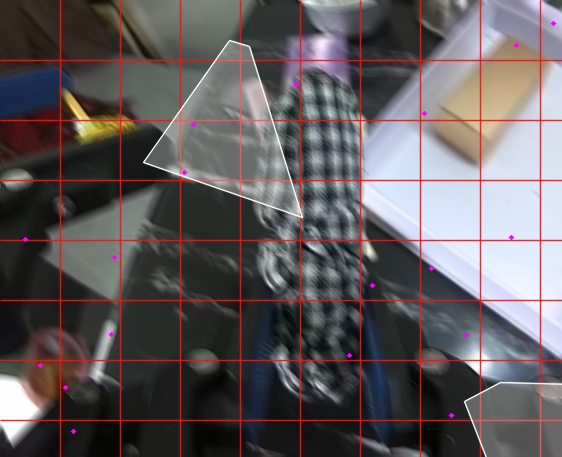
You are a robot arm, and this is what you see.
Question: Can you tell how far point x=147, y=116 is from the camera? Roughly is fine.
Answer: 75 centimeters.

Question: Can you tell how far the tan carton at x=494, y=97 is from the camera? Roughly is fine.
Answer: 24 centimeters.

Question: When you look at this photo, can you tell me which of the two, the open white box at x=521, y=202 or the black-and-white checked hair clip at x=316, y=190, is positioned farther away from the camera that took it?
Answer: The open white box.

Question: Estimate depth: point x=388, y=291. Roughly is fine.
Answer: 26 centimeters.

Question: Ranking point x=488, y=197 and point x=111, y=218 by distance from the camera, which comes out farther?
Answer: Point x=111, y=218.

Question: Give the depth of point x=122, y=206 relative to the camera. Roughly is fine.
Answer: 69 centimeters.

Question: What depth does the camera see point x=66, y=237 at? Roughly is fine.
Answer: 70 centimeters.

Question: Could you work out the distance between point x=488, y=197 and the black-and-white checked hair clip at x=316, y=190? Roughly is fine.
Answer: 21 centimeters.

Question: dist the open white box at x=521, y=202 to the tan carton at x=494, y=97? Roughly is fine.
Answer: 8 centimeters.

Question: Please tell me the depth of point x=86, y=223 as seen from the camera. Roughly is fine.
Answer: 70 centimeters.

